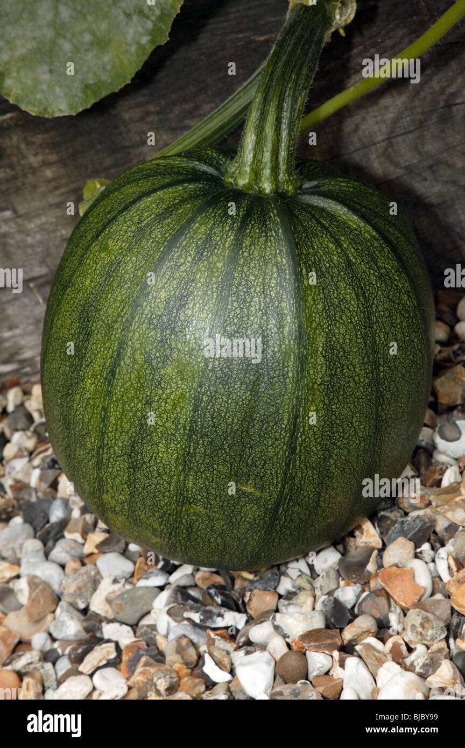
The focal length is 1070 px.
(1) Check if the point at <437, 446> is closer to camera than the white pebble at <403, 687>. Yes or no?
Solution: no
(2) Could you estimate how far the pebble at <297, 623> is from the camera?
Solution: about 58.3 centimetres
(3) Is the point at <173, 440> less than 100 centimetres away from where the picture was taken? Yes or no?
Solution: yes
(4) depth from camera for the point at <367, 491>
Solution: about 56.2 centimetres
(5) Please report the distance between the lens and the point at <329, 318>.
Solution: about 51.8 centimetres
